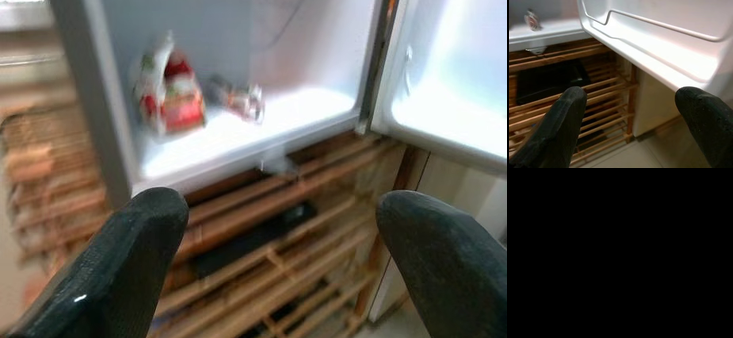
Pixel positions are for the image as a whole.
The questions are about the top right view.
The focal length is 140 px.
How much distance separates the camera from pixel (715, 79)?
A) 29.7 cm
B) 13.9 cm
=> B
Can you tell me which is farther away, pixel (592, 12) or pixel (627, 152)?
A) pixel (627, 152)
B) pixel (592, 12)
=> A
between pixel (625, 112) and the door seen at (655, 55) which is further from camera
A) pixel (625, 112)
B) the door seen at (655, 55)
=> A
